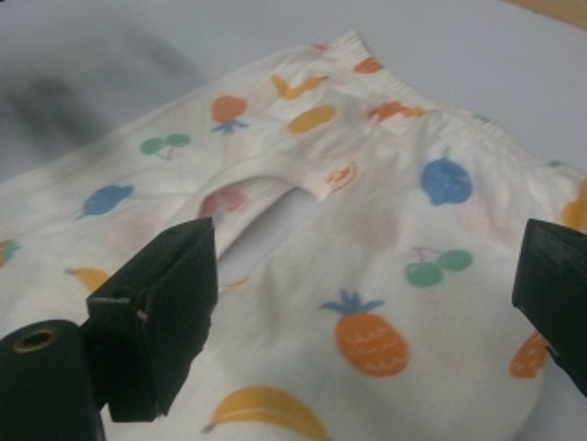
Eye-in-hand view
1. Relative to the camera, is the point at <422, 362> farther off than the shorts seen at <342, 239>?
No
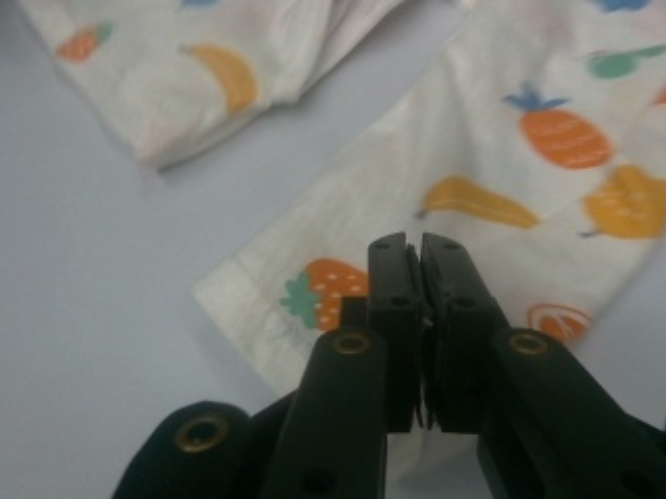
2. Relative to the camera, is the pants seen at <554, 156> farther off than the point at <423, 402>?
Yes
